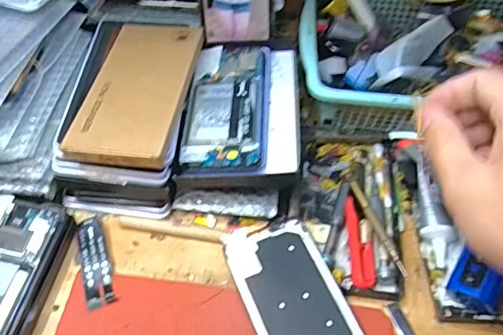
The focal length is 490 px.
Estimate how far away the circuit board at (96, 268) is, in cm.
41.7
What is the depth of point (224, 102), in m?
0.444
